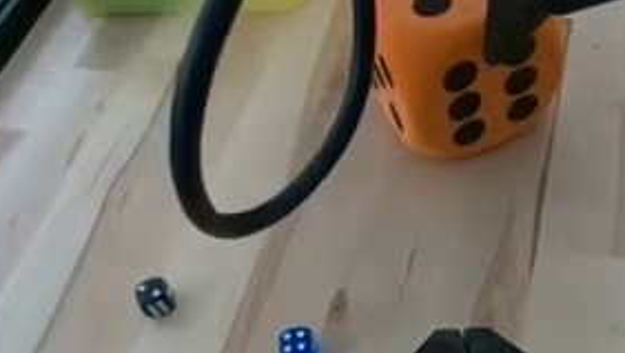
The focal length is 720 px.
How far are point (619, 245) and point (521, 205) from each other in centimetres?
4.9

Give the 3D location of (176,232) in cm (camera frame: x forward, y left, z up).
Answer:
(37.8, 6.8, -2.9)

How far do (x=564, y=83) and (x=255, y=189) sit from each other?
17.2 centimetres

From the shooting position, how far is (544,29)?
308 mm

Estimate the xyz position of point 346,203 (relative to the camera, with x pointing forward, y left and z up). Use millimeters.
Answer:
(360, -18, -14)

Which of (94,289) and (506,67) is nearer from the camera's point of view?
(506,67)

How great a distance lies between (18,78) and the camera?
1.610ft

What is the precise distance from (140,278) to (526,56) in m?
0.21

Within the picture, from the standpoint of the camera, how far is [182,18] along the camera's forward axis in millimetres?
487

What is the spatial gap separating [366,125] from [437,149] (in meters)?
0.06

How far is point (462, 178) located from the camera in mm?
351

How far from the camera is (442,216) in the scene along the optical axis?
34.1 cm

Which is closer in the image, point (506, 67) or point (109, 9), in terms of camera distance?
point (506, 67)

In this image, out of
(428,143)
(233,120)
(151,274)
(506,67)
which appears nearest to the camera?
(506,67)

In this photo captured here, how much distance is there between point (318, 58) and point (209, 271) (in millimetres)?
148

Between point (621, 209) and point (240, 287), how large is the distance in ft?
0.60

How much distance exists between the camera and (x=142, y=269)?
369 millimetres

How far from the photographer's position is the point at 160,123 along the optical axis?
0.43 meters

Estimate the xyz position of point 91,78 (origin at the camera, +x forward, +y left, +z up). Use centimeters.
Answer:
(47.3, 13.6, 6.0)

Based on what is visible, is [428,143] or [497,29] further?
[428,143]

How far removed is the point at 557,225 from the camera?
32.1 cm

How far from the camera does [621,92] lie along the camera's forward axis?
14.09 inches

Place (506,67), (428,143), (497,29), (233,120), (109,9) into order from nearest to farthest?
(497,29)
(506,67)
(428,143)
(233,120)
(109,9)
